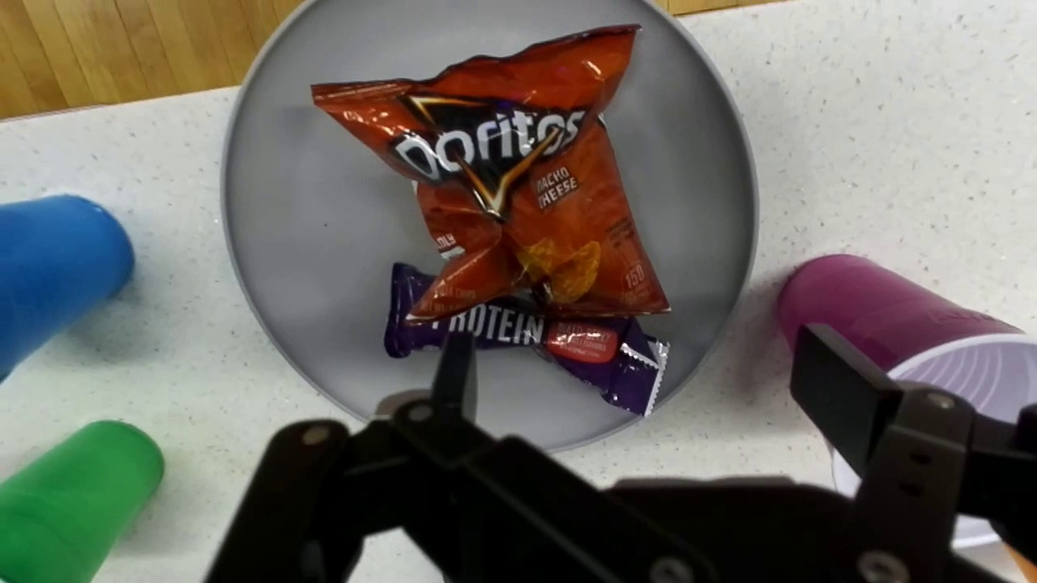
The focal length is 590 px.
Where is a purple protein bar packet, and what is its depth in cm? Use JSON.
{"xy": [610, 355], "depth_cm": 30.1}
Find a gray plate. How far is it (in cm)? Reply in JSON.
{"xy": [322, 215], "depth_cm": 30.9}
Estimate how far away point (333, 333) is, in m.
0.333
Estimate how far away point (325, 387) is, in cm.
33.7
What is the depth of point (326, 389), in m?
0.338
